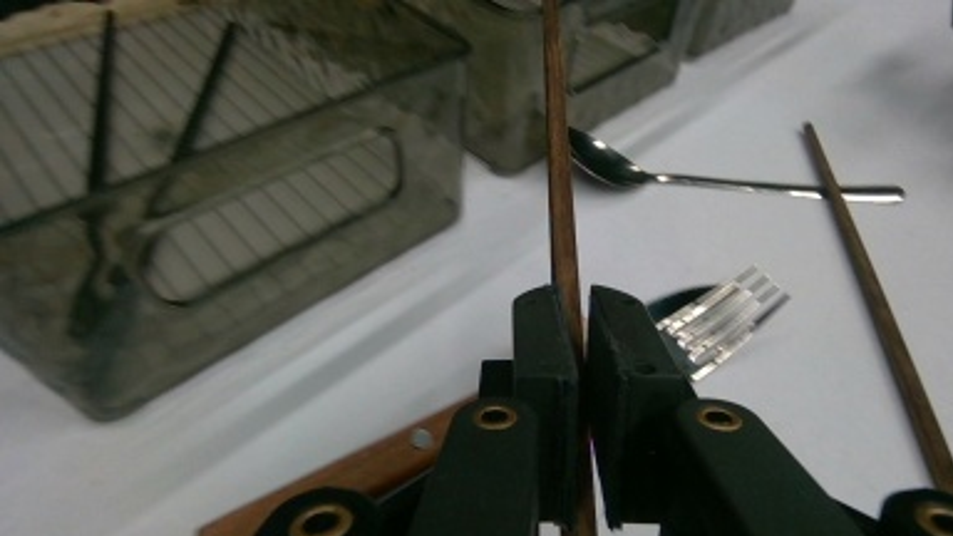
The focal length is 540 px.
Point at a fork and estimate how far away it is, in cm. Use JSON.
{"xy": [711, 328], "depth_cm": 21.2}
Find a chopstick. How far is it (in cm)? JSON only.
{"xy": [934, 445], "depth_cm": 18.7}
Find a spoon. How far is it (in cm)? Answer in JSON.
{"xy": [611, 167], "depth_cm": 25.3}
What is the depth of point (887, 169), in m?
0.294
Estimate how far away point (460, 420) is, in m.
0.069
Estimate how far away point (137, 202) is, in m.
0.129
